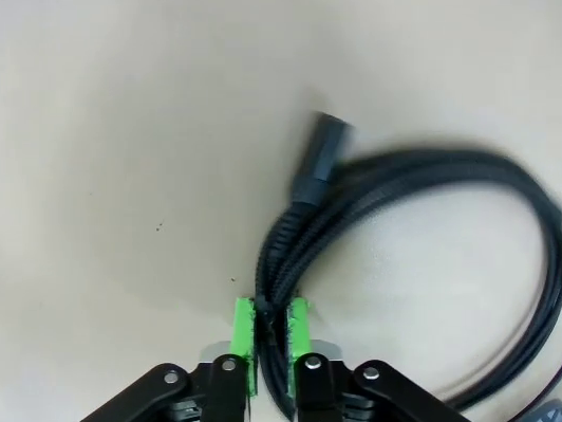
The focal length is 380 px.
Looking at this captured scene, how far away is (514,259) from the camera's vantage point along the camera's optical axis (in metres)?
0.162

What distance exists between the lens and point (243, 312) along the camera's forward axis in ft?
0.455

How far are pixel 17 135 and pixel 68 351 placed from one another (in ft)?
0.361

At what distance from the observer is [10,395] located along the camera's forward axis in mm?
177

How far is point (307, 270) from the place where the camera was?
156mm

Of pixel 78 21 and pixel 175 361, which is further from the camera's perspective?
pixel 175 361

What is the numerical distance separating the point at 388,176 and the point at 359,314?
0.215 ft

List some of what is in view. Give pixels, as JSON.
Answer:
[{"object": "coiled cable", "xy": [409, 173]}]

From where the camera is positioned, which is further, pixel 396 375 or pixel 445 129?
pixel 445 129

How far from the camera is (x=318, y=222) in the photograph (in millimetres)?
143

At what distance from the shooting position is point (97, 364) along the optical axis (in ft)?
0.555

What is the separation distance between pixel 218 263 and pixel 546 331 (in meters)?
0.179

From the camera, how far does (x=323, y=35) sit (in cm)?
12.8

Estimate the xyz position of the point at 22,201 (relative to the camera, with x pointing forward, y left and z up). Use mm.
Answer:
(141, 114, 5)

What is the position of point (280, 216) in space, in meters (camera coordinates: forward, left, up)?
(0.148, 0.000, -0.002)

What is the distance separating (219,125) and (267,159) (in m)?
0.022

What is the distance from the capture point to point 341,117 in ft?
0.454

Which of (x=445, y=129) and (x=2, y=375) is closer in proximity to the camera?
(x=445, y=129)
